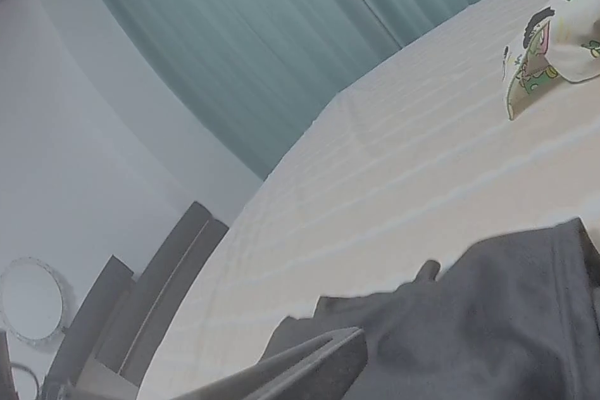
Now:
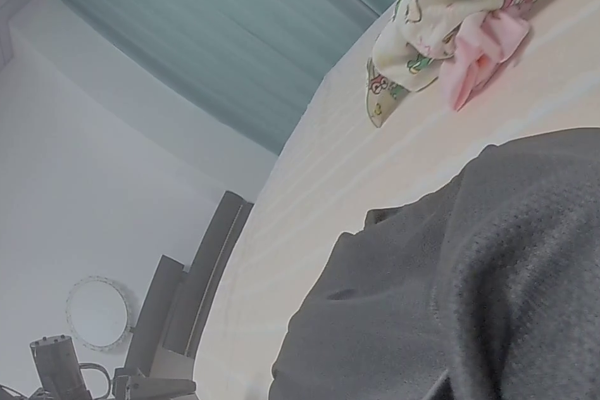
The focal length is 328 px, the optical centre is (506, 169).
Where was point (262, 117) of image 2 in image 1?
[249, 130]
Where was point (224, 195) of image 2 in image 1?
[191, 206]
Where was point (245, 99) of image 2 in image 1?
[237, 108]
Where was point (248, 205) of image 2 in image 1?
[216, 222]
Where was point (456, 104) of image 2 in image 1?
out of view
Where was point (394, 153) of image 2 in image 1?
[580, 137]
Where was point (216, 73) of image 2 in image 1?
[213, 73]
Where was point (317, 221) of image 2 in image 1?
[411, 225]
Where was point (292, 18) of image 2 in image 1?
[309, 32]
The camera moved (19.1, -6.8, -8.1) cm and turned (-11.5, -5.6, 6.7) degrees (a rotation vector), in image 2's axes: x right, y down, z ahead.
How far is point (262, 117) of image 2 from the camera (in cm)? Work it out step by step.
Same point in image 1: (249, 130)
Lens distortion: too large to triangulate
Depth ≈ 207.7 cm
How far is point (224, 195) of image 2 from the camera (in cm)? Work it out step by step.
Same point in image 1: (191, 206)
Lens distortion: too large to triangulate
Depth ≈ 195.5 cm
